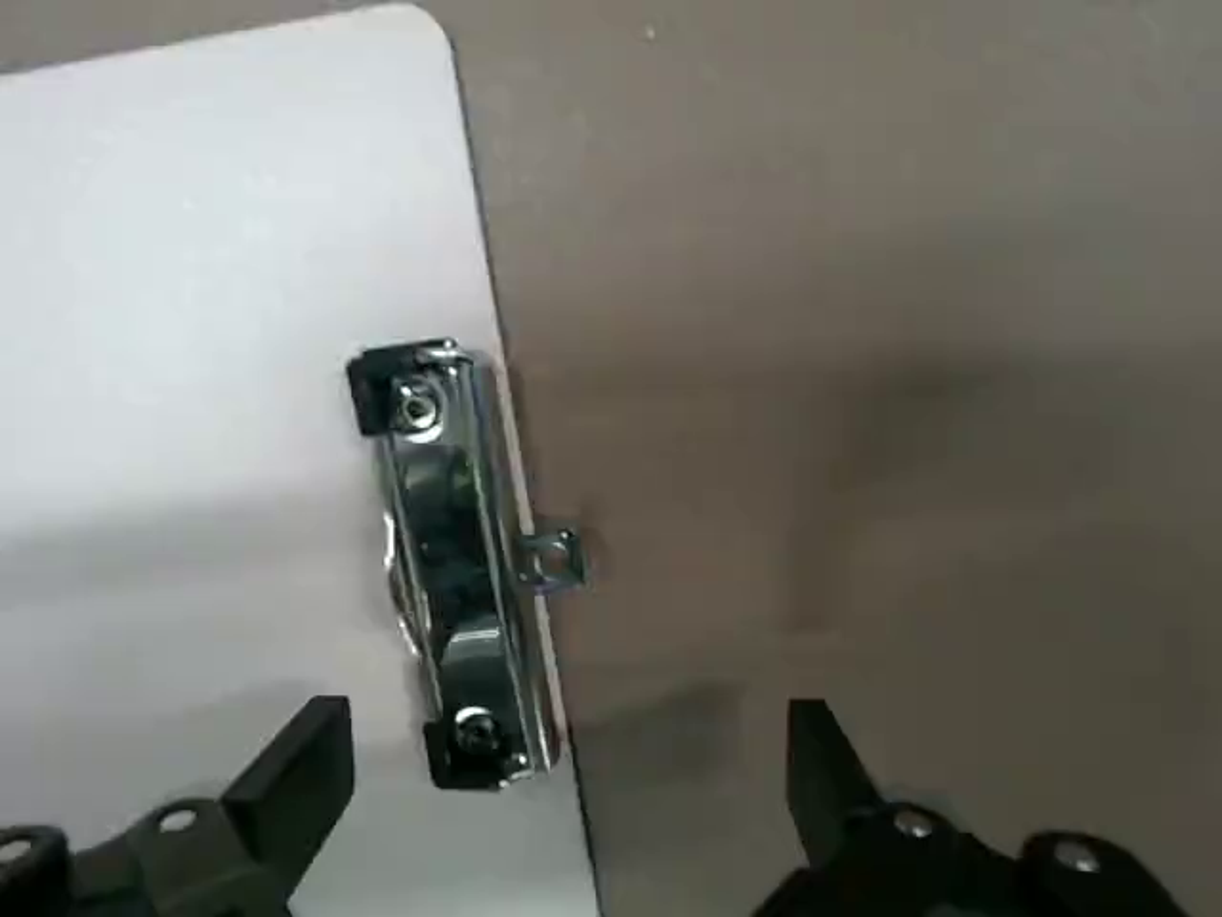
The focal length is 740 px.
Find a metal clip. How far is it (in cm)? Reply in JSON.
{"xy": [468, 577], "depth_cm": 14.8}
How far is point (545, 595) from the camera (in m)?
0.16
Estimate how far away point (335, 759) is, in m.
0.13
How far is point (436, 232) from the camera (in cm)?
14.4
